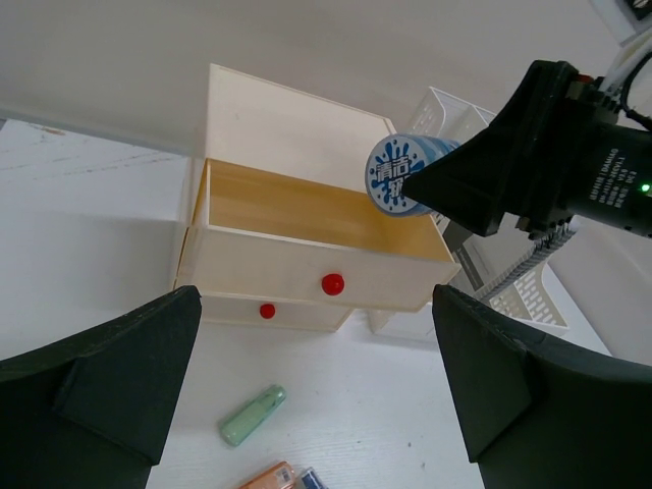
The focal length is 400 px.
Question: If you widened the canvas to add room next to the pale green tube at (240, 423) on the side away from the blue canister at (401, 155), which edge would you extend, right or left?
Answer: left

Question: Would moving the gripper left in the camera's view bring it closer to the pale green tube at (240, 423)?
Answer: yes

Question: Reading the photo as a north-up map, which of the pale green tube at (240, 423) or the red knob at (331, 282) would you reach first when walking in from its southern edge?
Answer: the pale green tube

